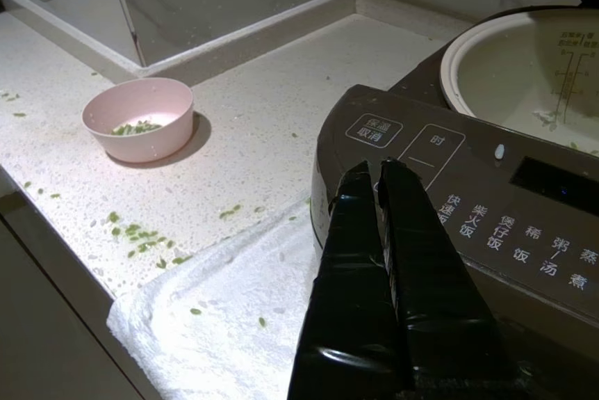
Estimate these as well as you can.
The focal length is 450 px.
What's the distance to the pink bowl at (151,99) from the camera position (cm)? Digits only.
55

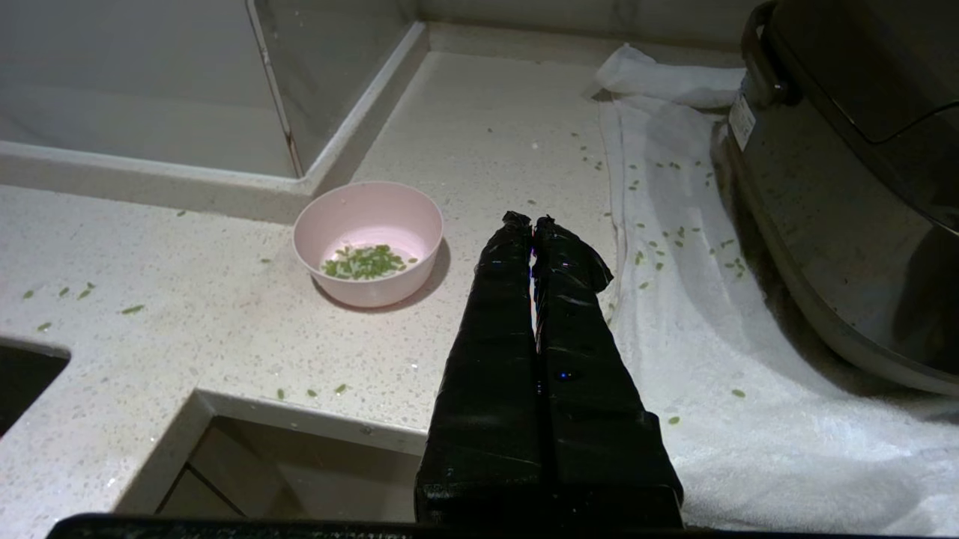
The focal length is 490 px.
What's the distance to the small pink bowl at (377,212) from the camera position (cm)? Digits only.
44

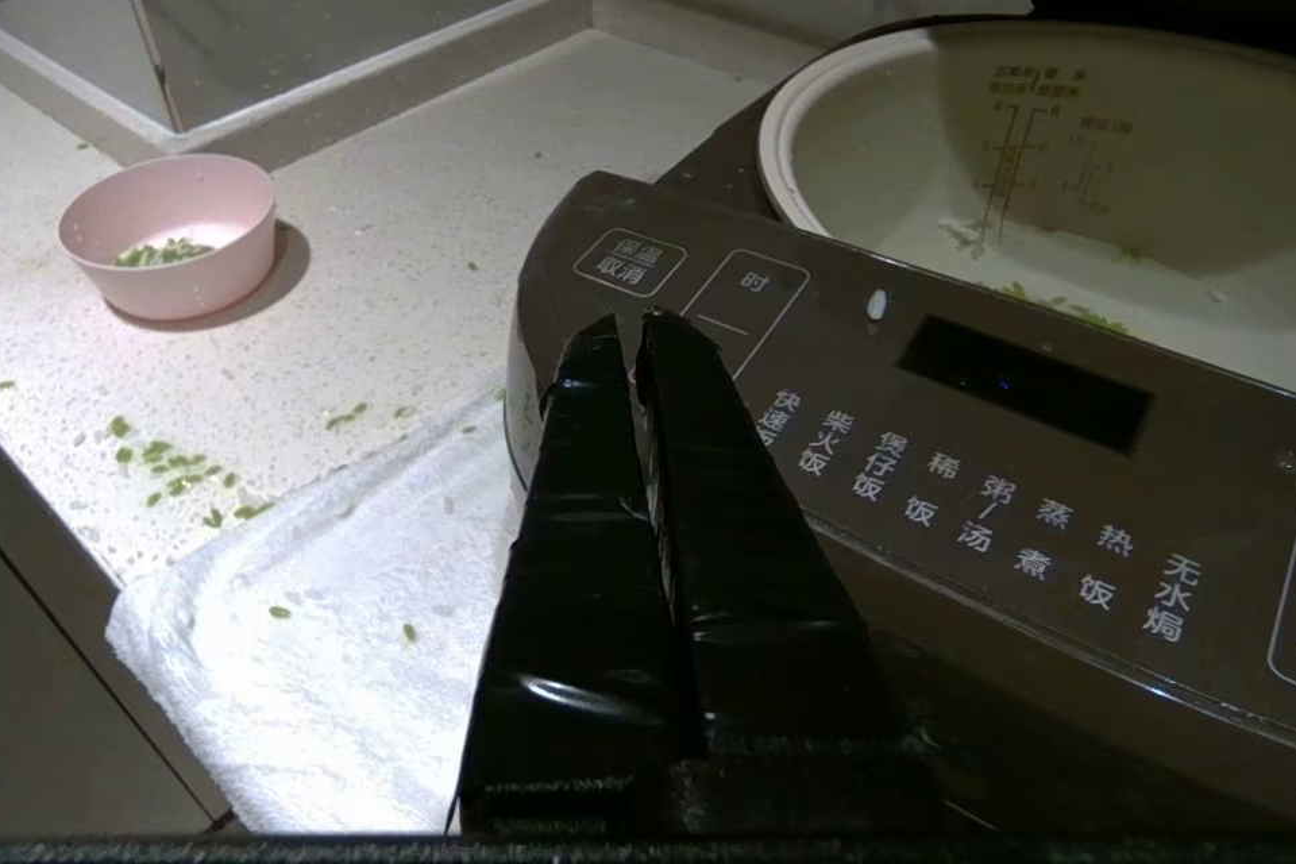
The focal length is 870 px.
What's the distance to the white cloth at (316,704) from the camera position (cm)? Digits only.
32

